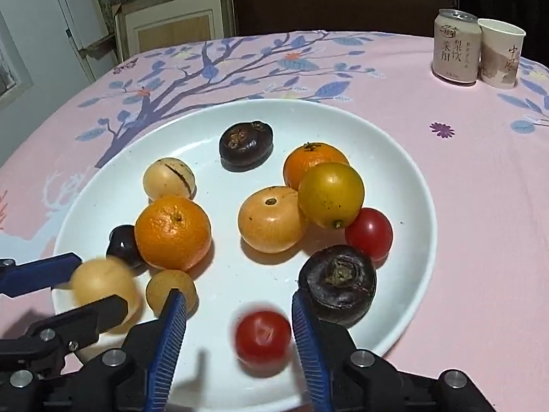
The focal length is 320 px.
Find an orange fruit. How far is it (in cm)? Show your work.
Pixel: (172, 231)
Edges: (134, 233), (211, 233)
Apparent size = 211 - 134 = 77 px
Real size ~ 4.7 cm
Distance = focal length * real size / apparent size = 320 * 4.7 / 77 = 19.5 cm
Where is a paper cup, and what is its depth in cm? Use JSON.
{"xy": [497, 76], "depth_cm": 28.8}
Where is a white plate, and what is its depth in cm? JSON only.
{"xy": [213, 387], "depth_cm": 14.5}
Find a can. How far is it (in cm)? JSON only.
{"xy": [456, 47], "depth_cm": 28.3}
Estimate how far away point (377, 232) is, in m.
0.166
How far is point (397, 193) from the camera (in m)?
0.195
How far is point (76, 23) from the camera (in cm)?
118.6
